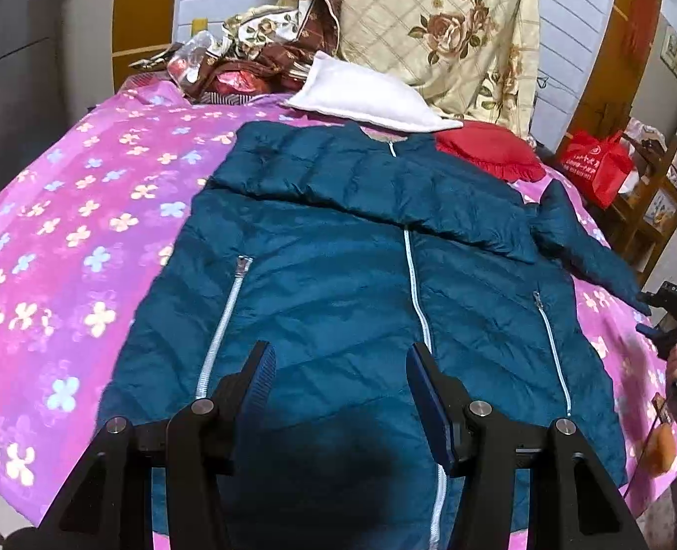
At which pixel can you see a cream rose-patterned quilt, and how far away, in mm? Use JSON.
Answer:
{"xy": [442, 28], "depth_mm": 712}

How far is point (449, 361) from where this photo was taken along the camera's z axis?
24.5cm

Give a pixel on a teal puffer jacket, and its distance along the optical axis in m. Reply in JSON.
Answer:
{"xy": [343, 261], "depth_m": 0.307}

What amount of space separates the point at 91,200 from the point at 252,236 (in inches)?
11.91

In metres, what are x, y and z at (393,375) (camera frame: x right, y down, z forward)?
(0.043, 0.080, 0.230)

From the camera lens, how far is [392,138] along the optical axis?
60.5 cm

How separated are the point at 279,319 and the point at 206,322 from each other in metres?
0.063

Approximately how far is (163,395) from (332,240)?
0.224 meters

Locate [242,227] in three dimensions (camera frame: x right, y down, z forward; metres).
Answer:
(-0.104, -0.052, 0.317)

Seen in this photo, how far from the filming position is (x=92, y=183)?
374 millimetres

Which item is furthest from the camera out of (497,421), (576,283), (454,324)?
(576,283)

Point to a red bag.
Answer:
[596,162]

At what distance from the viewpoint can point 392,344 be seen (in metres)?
0.248

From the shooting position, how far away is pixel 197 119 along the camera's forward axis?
1.926 ft

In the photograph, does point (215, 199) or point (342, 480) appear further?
point (215, 199)

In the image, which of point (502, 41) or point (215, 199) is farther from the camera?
point (502, 41)

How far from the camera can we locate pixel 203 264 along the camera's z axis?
0.902ft

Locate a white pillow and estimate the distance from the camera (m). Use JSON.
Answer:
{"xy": [373, 97], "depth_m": 0.671}

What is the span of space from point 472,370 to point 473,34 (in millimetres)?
1094

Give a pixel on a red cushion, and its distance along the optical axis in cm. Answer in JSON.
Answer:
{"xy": [492, 152], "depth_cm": 63.5}

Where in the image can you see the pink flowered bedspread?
(71, 231)

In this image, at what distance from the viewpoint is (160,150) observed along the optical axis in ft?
1.538

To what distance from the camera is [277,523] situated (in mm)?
145
